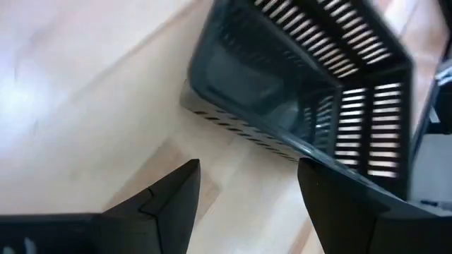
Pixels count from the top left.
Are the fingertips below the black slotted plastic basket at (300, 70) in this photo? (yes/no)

Yes.

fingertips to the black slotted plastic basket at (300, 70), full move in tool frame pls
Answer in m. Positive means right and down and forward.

+0.047, -0.037, +0.091

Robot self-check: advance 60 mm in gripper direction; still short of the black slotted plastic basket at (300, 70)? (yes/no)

Yes.

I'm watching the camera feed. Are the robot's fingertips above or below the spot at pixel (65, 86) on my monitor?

Below.

